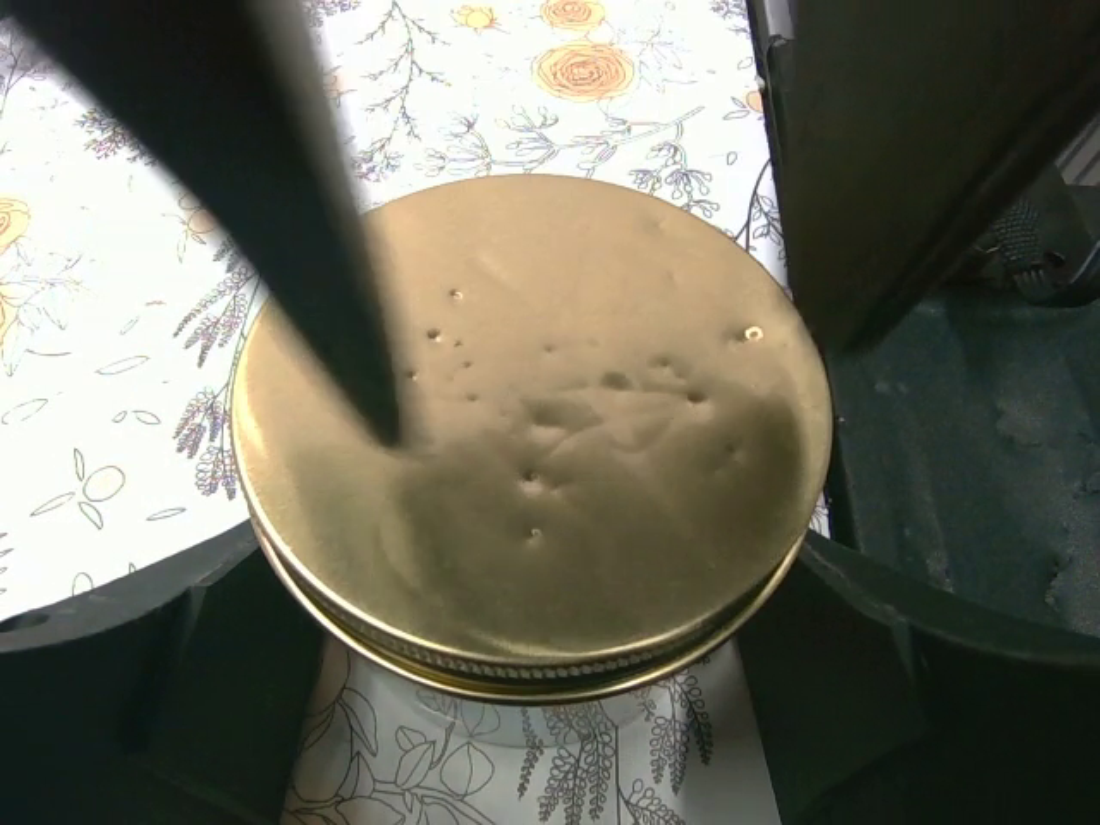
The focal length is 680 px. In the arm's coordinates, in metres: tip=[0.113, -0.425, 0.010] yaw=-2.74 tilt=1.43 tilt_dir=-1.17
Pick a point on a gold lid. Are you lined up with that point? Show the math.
Gold lid: pixel (535, 415)
Going straight down, the gripper lands at: (530, 500)
Error right in the image ≈ 0.000 m
Error up in the image ≈ -0.014 m (as if seen from straight overhead; perspective puts the point's pixel above the landing spot)
Image right, in the arm's axes = (cos(yaw), sin(yaw)) = (cos(-2.74), sin(-2.74)) = (-0.920, -0.391)
Image up, in the arm's axes = (-sin(yaw), cos(yaw)) = (0.391, -0.920)
Move = error right · image right + error up · image up = 0.000 · (-0.920, -0.391) + (-0.014) · (0.391, -0.920) = (-0.005, 0.013) m
New position = tip + move = (0.113, -0.425) + (-0.005, 0.013) = (0.108, -0.412) m
Length of the move = √((-0.005)² + 0.013²) = 0.014 m
Lined up (within 0.02 m)? 0.014 < 0.02, so yes
